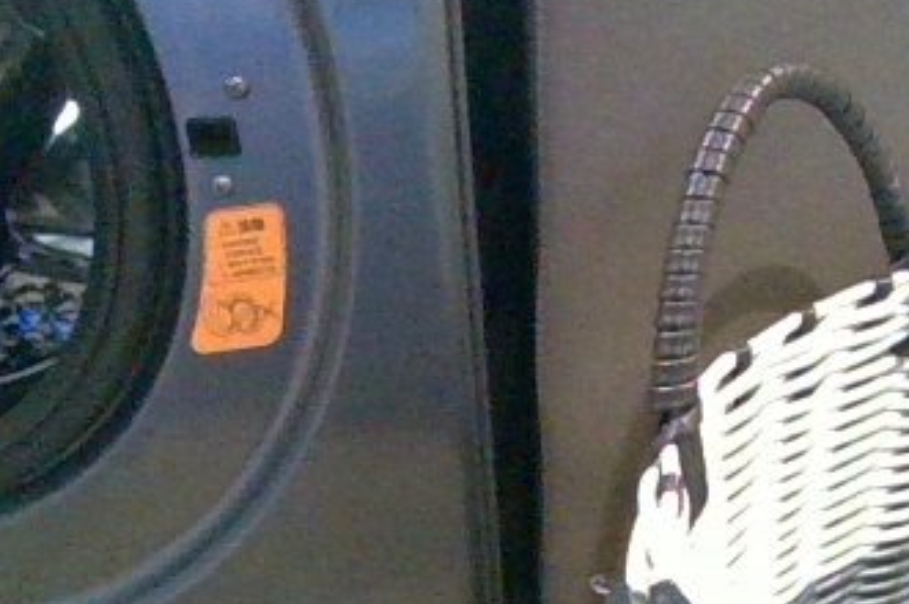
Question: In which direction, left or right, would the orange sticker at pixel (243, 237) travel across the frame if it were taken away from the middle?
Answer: left

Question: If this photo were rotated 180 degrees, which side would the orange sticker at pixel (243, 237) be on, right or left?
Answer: right

